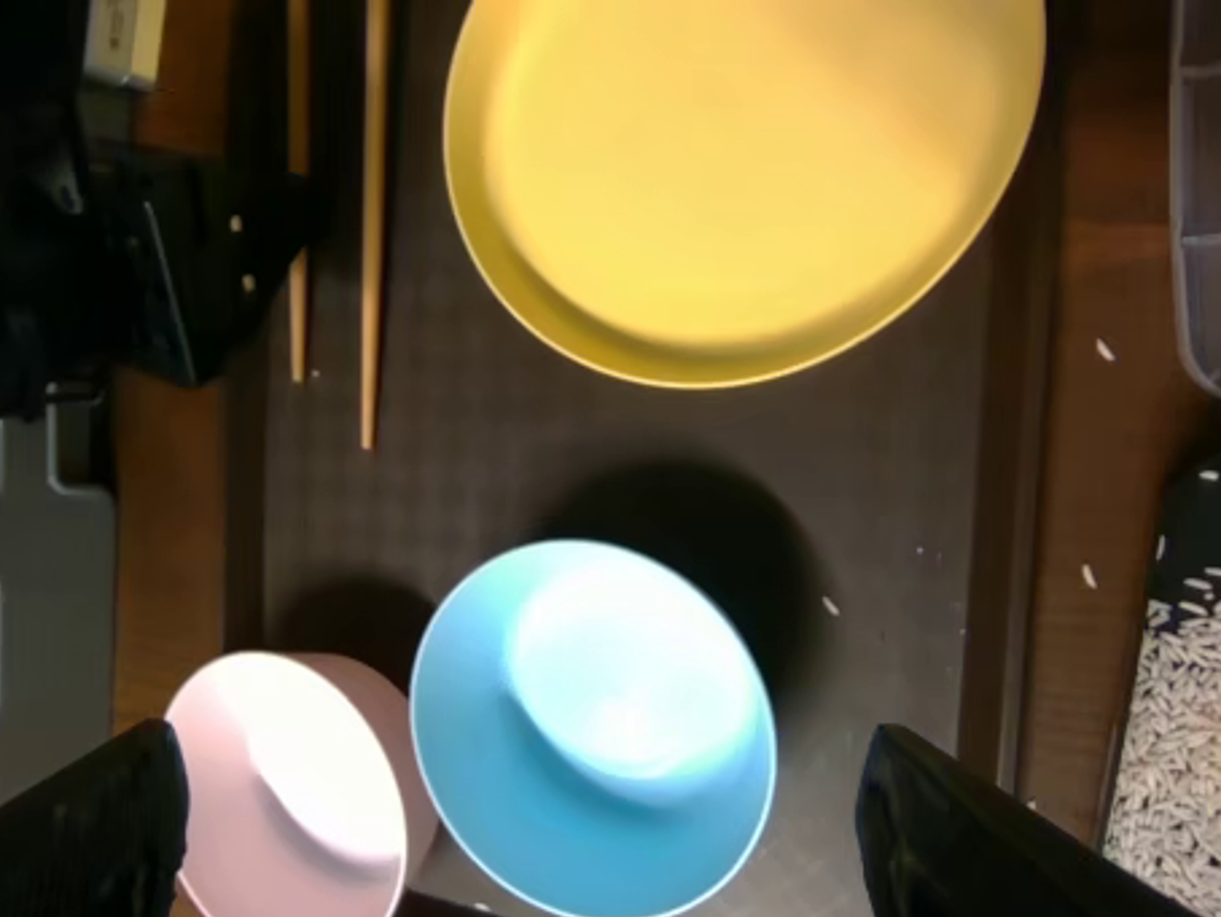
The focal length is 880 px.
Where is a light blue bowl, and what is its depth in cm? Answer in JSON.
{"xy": [593, 727], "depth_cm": 31.6}
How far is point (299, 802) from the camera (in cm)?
37.4
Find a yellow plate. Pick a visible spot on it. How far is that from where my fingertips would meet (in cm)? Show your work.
Where the fingertips would meet: pixel (509, 801), depth ≈ 9.5 cm
Yellow plate: pixel (730, 160), depth ≈ 28.7 cm
Ahead = object depth − fingertip depth = 28.7 − 9.5 = 19.2 cm
Right of the fingertips ≈ 7.2 cm
Down from the fingertips ≈ -14.0 cm
Total distance = √(ahead² + right² + down²) = √(19.2² + 7.2² + (-14.0)²) = 24.8 cm
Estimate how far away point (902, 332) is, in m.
0.27
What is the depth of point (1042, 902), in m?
0.07
